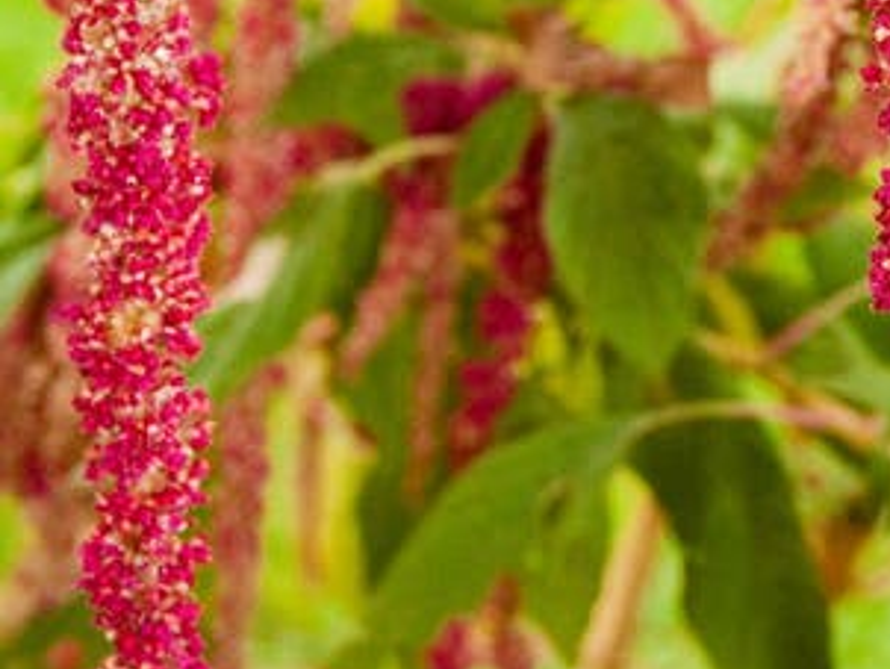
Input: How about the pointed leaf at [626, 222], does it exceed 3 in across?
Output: No
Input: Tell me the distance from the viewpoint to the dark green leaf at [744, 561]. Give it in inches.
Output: Around 35.0 in
